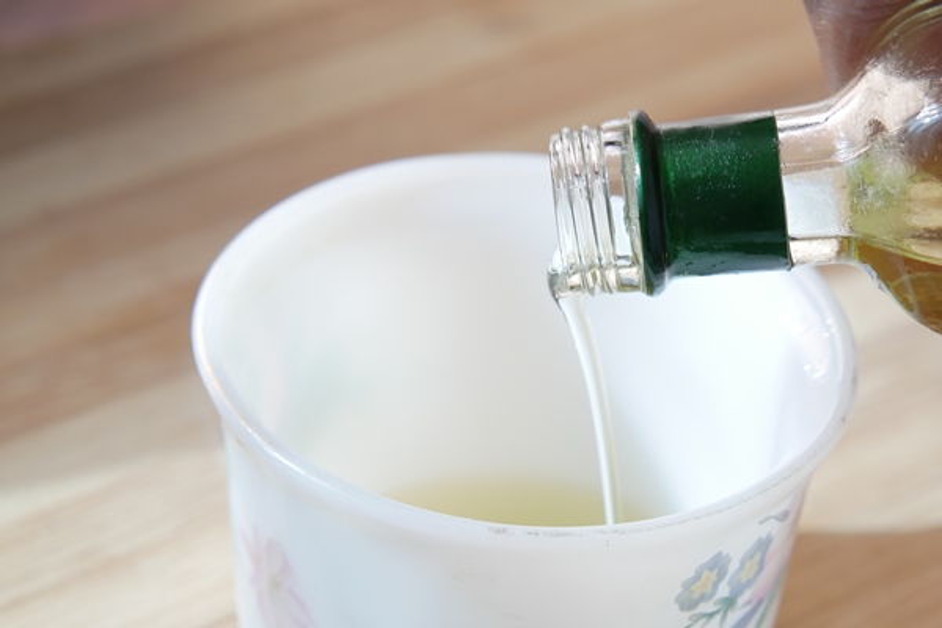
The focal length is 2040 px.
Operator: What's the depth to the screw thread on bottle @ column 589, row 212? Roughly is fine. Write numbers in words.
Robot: two hundred fifty-four millimetres
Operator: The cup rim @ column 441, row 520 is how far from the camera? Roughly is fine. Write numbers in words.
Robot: two hundred thirty-five millimetres
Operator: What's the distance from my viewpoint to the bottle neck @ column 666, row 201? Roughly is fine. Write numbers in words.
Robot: two hundred forty-two millimetres
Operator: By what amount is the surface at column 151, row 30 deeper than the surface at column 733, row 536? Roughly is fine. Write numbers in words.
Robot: one hundred ninety-three millimetres
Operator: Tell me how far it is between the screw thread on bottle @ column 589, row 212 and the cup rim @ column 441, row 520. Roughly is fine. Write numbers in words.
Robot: forty-five millimetres
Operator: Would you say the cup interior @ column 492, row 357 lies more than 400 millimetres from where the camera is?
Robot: nope
